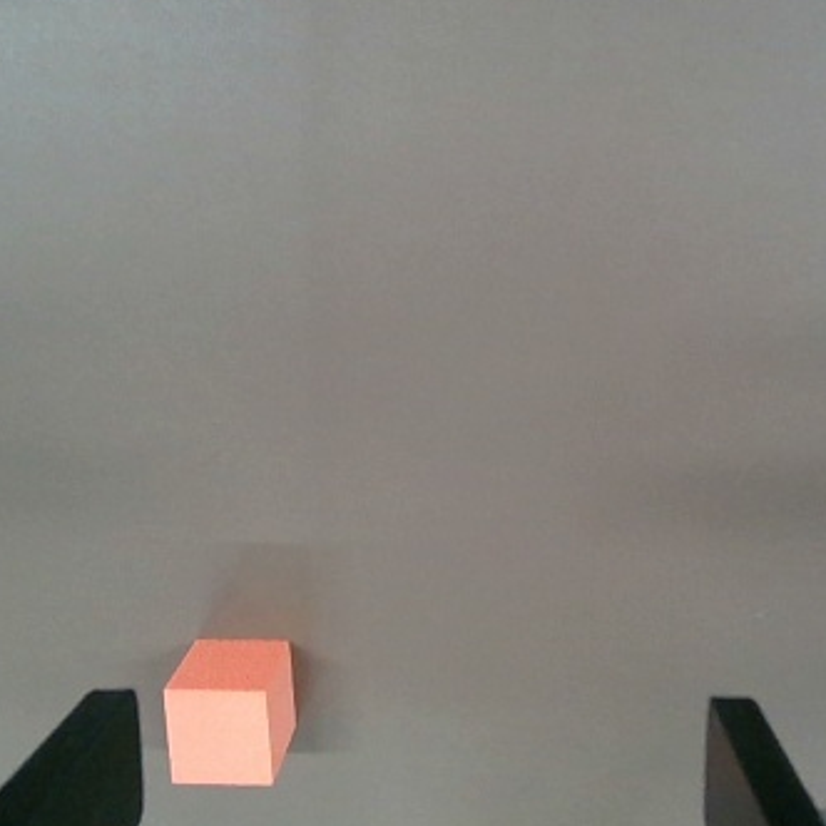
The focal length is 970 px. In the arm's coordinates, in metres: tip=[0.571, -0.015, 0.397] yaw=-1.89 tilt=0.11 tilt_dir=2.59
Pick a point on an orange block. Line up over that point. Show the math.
Orange block: at (227, 695)
Going straight down, the gripper lands at: (487, 317)
Gap right in the picture ≈ -0.151 m
Gap up in the picture ≈ -0.209 m
Picture right, in the arm's axes = (cos(yaw), sin(yaw)) = (cos(-1.89), sin(-1.89)) = (-0.314, -0.949)
Picture up, in the arm's axes = (-sin(yaw), cos(yaw)) = (0.949, -0.314)
Move = gap right · picture right + gap up · picture up = -0.151 · (-0.314, -0.949) + (-0.209) · (0.949, -0.314) = (-0.151, 0.209) m
Target = tip + move = (0.571, -0.015) + (-0.151, 0.209) = (0.420, 0.194) m
Distance to move = √((-0.151)² + 0.209²) = 0.258 m
Lined up already (within 0.02 m)? 0.258 ≥ 0.02, so no
